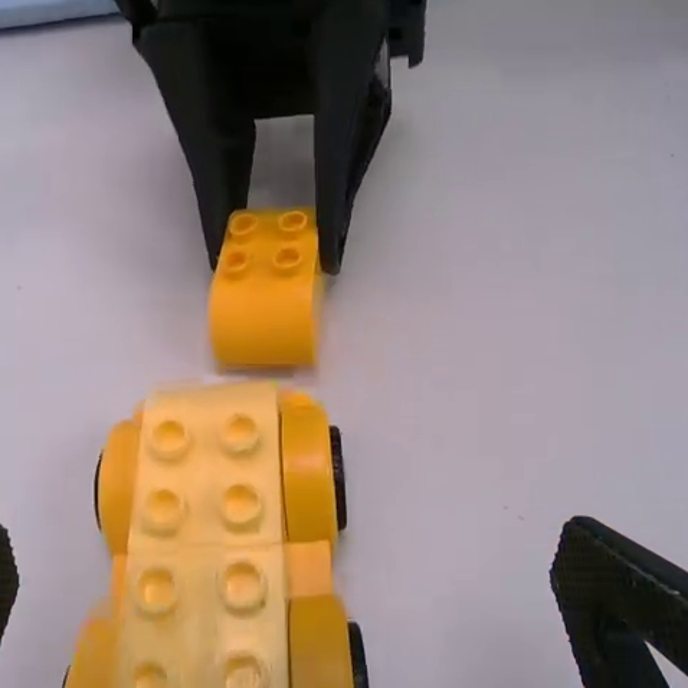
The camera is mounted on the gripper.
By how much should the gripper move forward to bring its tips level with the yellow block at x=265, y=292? 9 centimetres.
